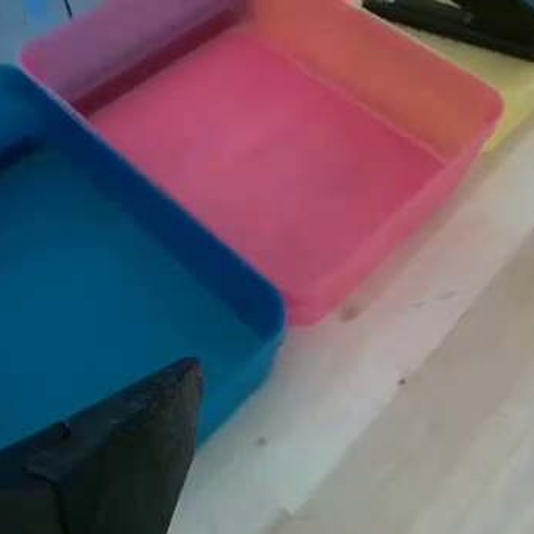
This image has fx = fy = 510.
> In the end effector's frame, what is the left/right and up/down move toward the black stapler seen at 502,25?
It's 0.131 m right and 0.115 m up.
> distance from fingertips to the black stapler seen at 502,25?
Distance is 0.394 m.
